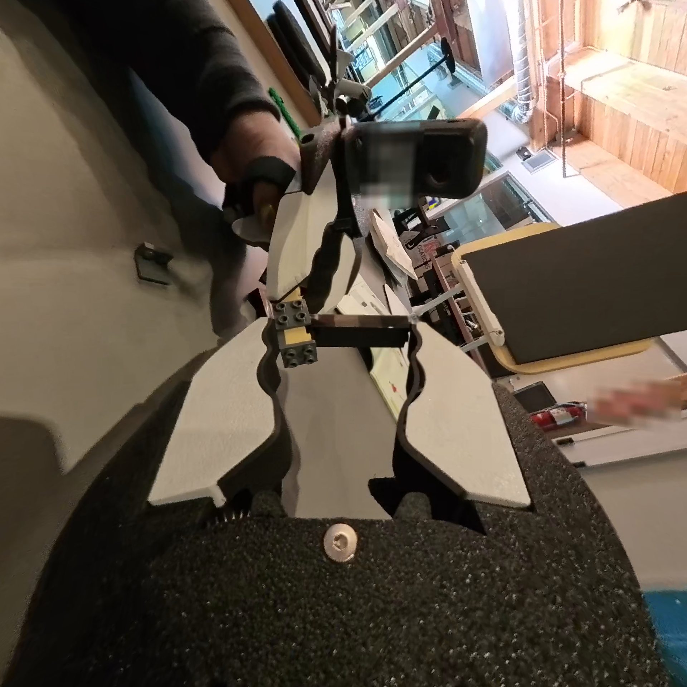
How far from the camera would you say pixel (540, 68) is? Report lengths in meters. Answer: approx. 3.914 m
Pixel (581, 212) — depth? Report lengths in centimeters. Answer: approx. 411.5 cm
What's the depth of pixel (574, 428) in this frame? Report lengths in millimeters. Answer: approx. 2089 mm
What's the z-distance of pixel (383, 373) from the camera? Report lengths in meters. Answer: approx. 0.406 m
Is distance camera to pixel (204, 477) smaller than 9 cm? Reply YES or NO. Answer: YES
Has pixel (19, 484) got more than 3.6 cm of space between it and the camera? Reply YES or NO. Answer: YES
